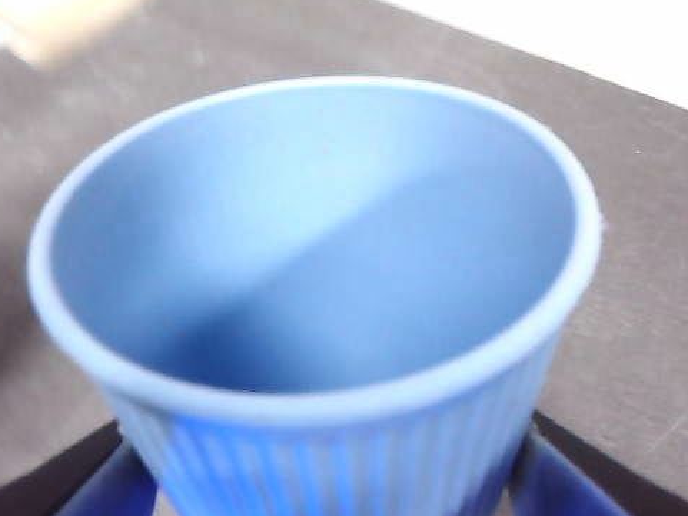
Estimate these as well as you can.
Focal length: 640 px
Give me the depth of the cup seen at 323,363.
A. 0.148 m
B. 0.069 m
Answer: A
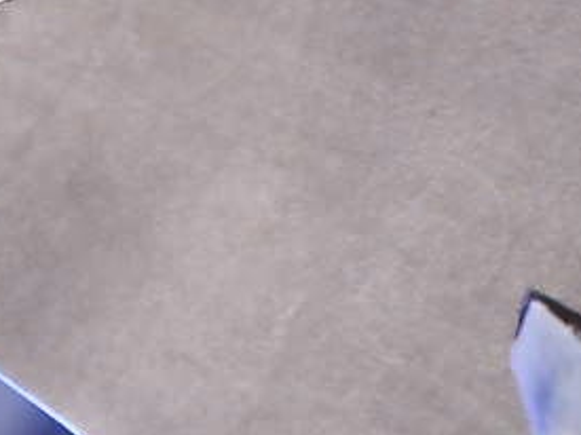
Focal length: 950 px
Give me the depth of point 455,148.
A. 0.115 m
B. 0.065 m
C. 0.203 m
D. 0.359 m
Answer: D
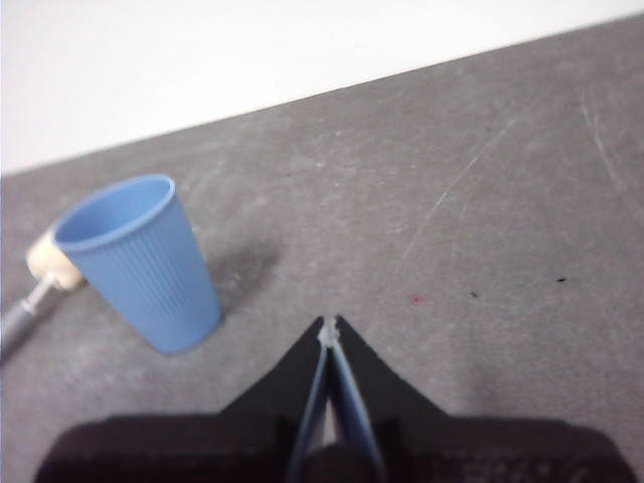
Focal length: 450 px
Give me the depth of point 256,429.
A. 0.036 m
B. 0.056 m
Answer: B
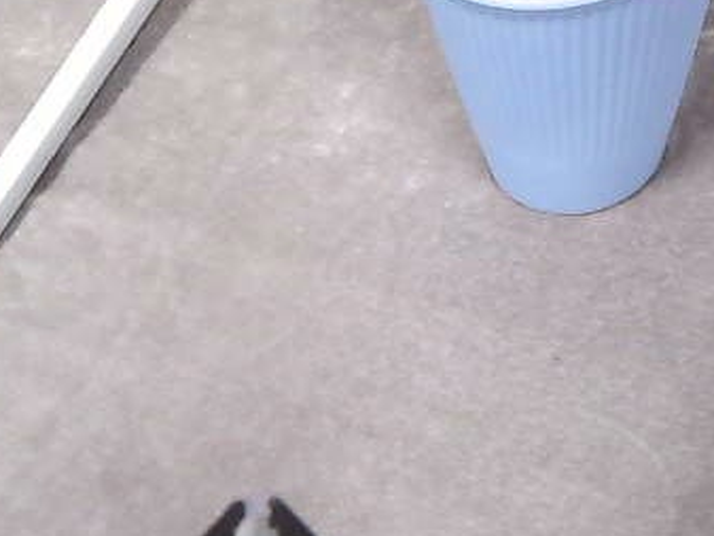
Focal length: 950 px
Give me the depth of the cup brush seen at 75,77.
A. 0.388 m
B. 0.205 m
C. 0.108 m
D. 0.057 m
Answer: A
